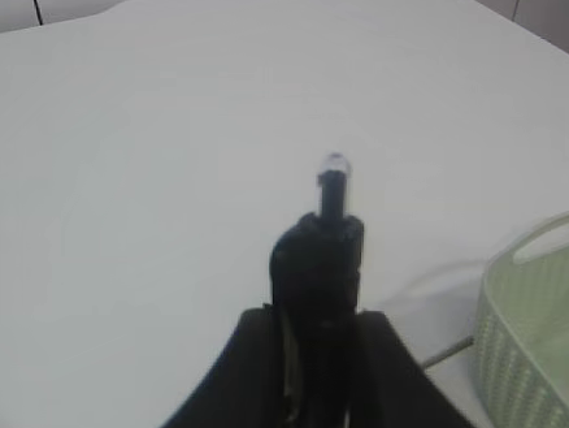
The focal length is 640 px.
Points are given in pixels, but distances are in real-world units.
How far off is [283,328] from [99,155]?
1.596ft

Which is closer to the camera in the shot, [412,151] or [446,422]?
[446,422]

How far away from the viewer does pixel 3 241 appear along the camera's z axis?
1.598ft

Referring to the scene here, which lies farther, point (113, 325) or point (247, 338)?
point (113, 325)

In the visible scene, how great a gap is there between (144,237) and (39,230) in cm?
8.0

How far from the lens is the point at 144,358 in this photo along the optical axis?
0.412m

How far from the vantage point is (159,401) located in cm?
38.9

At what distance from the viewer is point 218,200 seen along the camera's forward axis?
0.522 metres

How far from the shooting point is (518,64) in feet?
2.268

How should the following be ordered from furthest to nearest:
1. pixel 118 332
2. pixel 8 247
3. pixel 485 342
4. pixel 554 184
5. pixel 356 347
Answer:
pixel 554 184 → pixel 8 247 → pixel 118 332 → pixel 485 342 → pixel 356 347

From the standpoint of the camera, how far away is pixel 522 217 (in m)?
0.512

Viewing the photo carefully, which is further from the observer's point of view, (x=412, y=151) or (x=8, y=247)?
(x=412, y=151)

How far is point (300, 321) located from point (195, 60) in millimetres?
618

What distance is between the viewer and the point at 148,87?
25.50 inches

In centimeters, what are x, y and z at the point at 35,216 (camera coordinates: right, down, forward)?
(-19.3, 0.2, 50.6)

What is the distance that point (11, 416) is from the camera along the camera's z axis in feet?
1.255

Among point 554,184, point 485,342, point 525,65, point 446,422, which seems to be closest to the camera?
point 446,422

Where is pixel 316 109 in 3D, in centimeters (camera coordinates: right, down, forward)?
(3.1, -10.2, 62.1)

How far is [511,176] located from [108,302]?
34.7 cm

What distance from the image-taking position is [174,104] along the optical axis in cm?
62.4

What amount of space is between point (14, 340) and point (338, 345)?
1.200 ft

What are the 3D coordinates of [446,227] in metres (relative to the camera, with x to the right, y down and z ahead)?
(0.128, 0.010, 0.502)

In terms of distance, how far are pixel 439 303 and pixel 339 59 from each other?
0.346 meters
